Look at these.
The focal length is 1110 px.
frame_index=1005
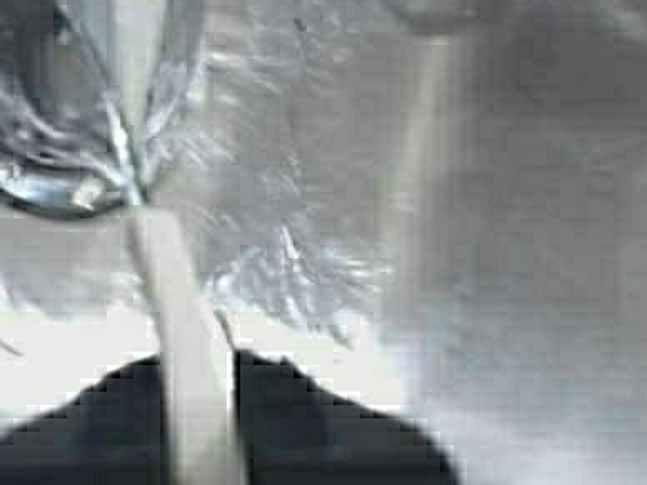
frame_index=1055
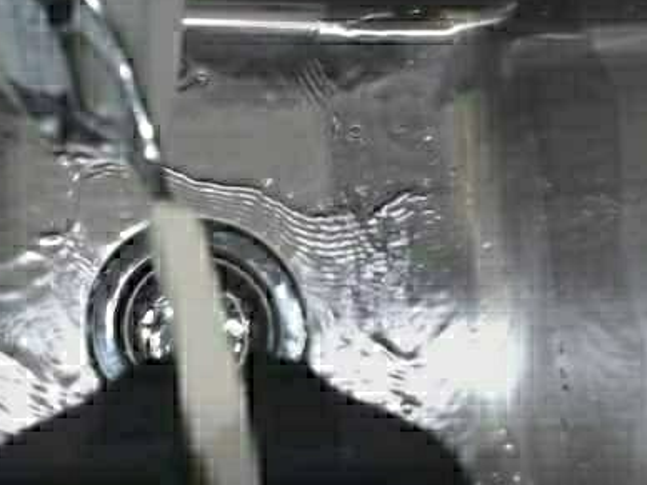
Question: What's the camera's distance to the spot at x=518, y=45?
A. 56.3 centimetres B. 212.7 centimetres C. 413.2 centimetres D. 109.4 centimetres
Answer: A. 56.3 centimetres

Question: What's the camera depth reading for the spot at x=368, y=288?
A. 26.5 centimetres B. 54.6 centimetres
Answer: B. 54.6 centimetres

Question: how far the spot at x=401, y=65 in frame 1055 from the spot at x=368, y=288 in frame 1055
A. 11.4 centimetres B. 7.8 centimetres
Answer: A. 11.4 centimetres

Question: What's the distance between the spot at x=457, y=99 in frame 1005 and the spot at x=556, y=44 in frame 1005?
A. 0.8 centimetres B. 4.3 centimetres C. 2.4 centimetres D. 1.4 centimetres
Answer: B. 4.3 centimetres

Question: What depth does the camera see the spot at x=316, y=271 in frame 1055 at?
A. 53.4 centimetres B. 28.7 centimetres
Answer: A. 53.4 centimetres

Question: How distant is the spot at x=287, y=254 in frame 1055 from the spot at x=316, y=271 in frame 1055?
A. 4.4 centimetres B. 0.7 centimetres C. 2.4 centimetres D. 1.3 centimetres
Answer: C. 2.4 centimetres

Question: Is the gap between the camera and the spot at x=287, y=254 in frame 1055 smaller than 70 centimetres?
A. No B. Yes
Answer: B. Yes

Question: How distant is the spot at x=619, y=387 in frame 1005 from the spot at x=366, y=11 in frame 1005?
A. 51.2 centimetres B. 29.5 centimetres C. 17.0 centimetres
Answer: C. 17.0 centimetres

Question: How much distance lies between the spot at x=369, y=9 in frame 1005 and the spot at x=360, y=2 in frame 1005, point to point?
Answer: 0.4 centimetres

